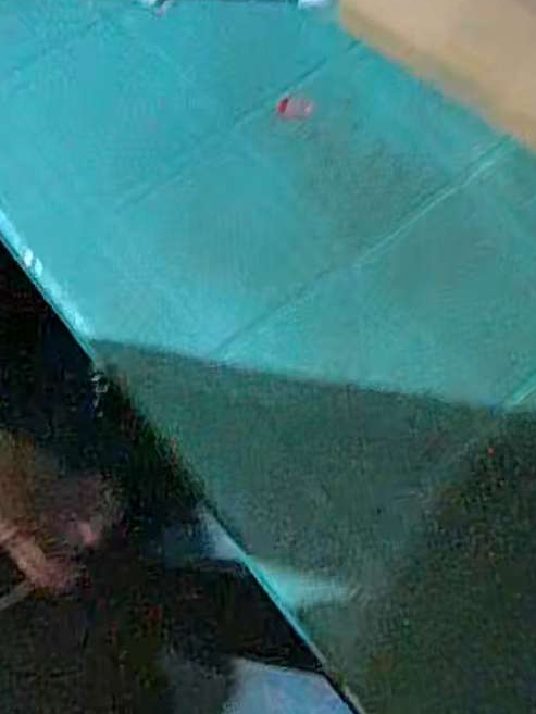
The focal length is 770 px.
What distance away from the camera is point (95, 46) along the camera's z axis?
0.454 m

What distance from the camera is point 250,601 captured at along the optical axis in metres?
0.972

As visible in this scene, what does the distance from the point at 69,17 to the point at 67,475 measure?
1.968ft

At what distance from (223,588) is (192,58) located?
27.55 inches

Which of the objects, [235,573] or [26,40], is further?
[235,573]

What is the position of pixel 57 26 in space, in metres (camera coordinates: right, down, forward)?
(-0.128, -0.201, 0.452)

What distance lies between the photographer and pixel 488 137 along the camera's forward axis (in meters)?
0.434

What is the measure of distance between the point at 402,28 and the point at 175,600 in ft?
2.479

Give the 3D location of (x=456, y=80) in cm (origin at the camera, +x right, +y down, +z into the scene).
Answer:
(10.9, -16.0, 43.3)

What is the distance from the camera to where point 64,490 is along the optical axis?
93.9 centimetres

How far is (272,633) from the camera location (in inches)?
37.94

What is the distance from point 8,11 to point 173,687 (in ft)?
2.593

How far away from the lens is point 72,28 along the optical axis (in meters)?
0.453

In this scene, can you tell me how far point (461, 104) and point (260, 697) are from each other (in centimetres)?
75.5

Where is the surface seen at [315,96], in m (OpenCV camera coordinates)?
(0.029, -0.156, 0.446)

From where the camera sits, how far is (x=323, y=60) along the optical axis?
0.447m

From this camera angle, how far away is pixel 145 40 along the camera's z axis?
45.4 cm

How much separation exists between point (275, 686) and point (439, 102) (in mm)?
744

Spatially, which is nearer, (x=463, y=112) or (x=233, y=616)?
(x=463, y=112)

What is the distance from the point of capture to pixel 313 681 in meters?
0.941
